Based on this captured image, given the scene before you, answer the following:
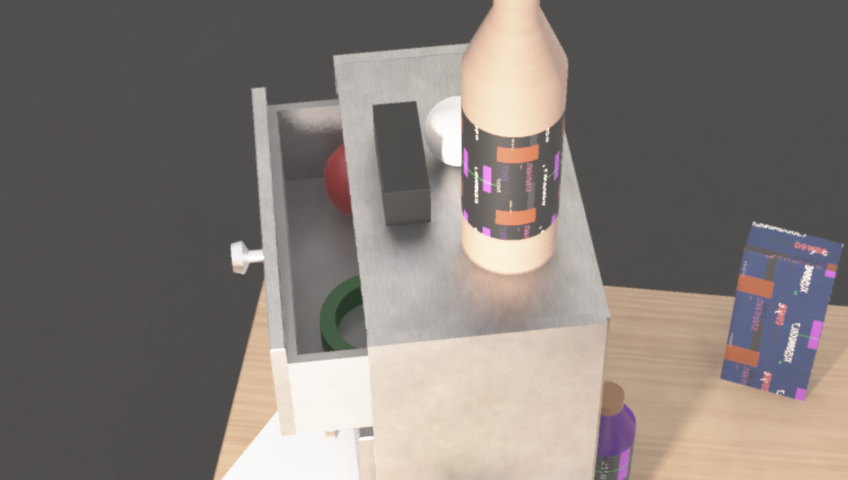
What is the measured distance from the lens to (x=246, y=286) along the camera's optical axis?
9.005 feet

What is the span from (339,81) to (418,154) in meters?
0.152

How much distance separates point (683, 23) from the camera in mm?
3161

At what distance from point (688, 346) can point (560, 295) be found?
1.632 ft

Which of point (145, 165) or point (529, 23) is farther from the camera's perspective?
point (145, 165)

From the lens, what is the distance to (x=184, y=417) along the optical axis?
257.1 centimetres

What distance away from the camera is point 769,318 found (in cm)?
164.5

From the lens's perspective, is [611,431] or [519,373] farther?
[611,431]

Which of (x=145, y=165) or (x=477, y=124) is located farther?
(x=145, y=165)

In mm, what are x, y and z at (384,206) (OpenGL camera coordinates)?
(-31, 27, -1344)

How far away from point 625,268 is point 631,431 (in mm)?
1202

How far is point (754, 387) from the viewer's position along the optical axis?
1728 mm

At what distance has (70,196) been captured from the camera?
2.887 metres

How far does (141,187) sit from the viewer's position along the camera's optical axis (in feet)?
9.509

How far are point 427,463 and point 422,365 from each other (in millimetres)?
131

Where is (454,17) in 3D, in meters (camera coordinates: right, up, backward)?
(0.057, 0.418, -3.183)

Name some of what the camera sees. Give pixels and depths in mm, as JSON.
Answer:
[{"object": "box", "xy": [779, 310], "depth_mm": 1632}]

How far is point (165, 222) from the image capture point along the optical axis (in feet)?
9.327
